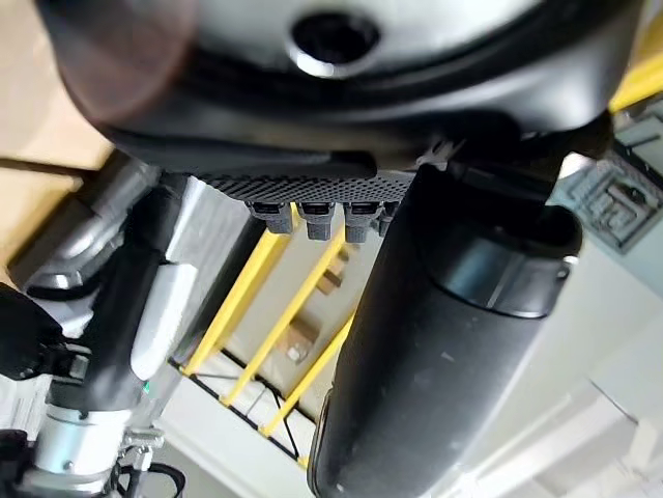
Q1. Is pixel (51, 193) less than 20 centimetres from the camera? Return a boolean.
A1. False

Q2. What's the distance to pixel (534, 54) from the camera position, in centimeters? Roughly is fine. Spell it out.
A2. Four centimetres.

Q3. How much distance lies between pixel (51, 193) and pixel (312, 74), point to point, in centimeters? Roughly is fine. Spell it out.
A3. Forty-eight centimetres.

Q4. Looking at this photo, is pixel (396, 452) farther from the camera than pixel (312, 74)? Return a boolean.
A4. True

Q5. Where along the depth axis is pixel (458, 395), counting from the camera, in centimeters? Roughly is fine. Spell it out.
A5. Seven centimetres.

